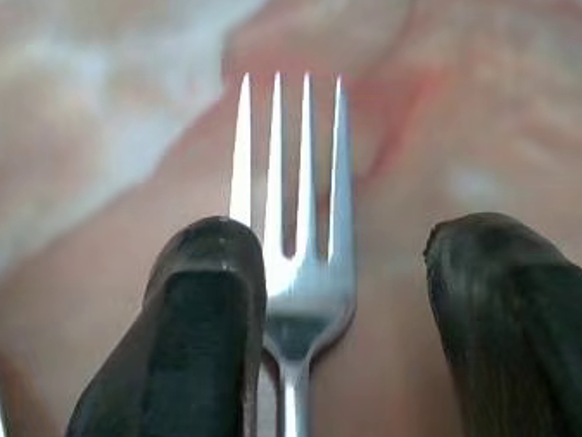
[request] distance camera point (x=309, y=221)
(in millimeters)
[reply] 132 mm
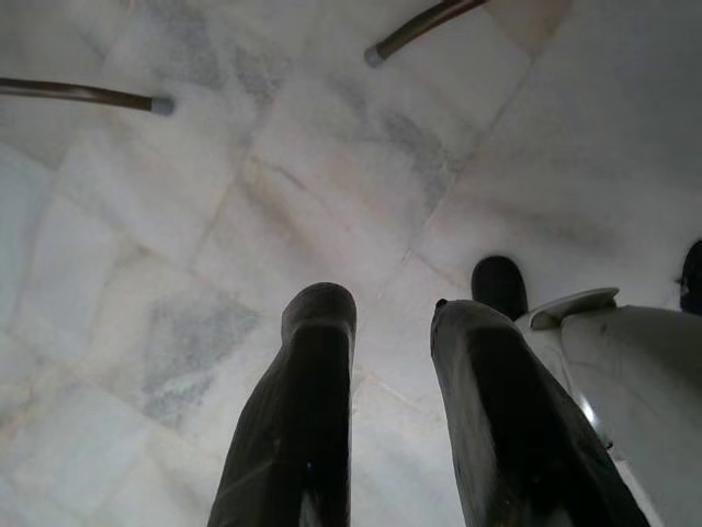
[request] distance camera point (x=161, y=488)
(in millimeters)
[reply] 760 mm
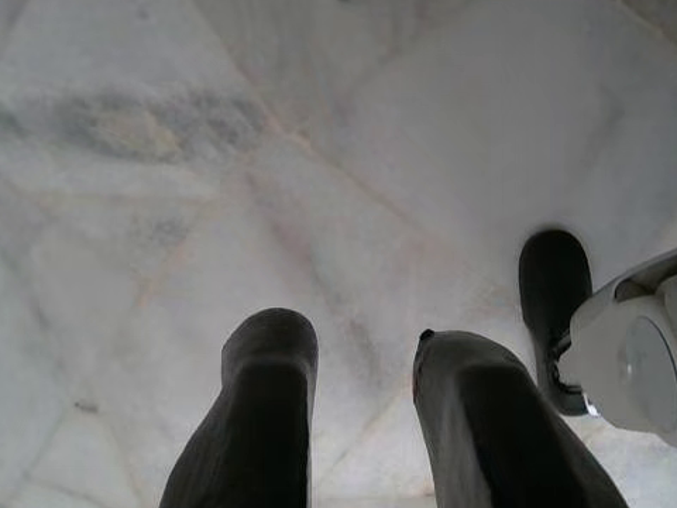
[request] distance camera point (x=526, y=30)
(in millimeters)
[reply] 608 mm
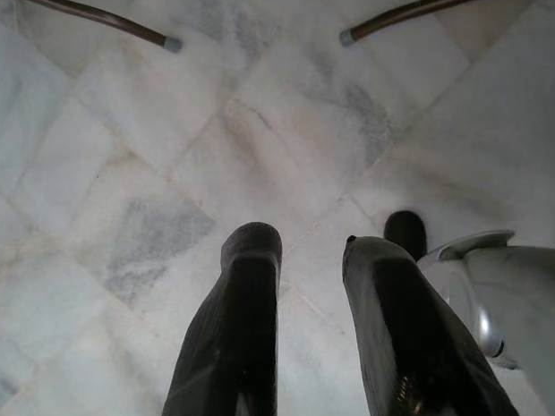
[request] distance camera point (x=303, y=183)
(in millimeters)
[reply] 670 mm
